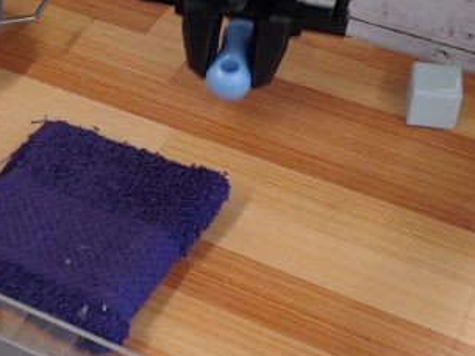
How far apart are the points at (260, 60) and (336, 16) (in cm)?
4.3
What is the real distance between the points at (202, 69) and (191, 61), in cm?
0.7
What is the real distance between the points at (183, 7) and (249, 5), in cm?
3.1
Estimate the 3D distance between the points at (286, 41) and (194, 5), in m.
0.047
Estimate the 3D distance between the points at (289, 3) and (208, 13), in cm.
3.8
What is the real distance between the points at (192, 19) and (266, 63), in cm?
4.3
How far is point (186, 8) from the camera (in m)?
0.444
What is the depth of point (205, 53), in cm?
46.5
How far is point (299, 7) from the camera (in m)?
0.450
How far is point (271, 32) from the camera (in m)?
0.445
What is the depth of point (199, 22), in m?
0.449
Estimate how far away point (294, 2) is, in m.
0.441
